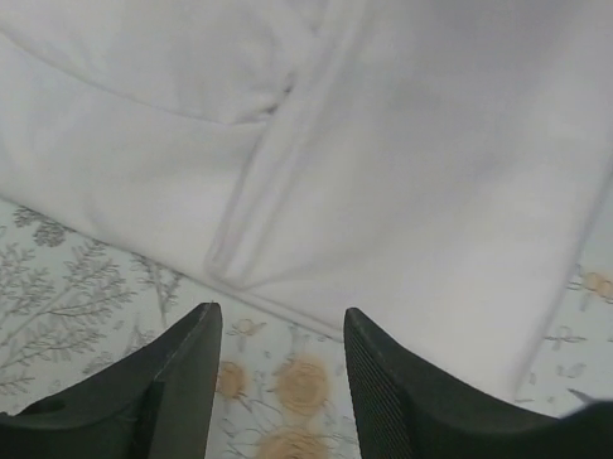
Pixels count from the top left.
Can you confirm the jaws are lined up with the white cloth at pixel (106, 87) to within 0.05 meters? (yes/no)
no

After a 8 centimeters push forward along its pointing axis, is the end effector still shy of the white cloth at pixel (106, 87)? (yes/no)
yes

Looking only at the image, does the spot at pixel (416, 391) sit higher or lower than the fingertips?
lower

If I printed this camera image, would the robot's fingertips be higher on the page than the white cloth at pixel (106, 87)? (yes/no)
no

